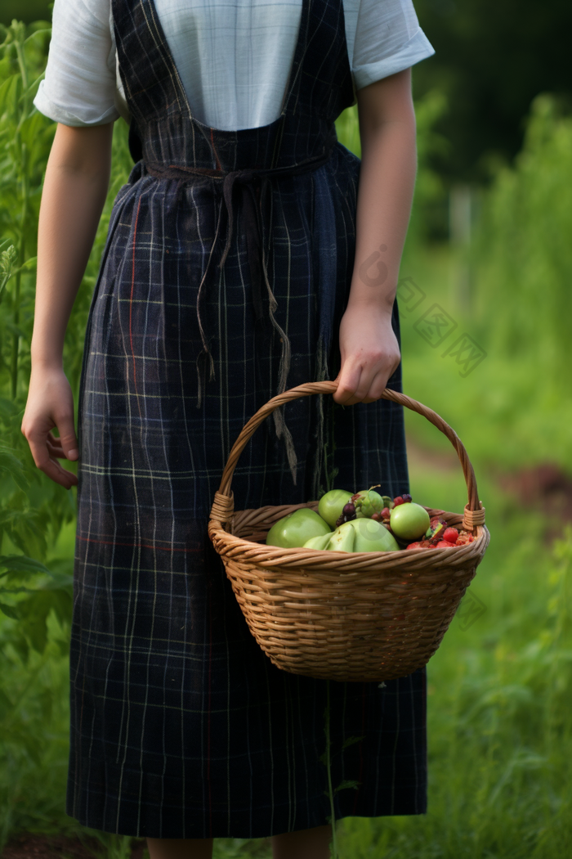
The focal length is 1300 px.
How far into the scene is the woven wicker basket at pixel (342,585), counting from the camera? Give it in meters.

1.466 m.

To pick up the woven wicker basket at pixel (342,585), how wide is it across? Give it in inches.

13.3 in.

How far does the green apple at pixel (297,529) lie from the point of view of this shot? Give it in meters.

1.566 m.

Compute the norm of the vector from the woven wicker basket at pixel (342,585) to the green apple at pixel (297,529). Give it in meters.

0.125 m.

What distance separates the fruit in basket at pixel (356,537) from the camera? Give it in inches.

60.0 in.

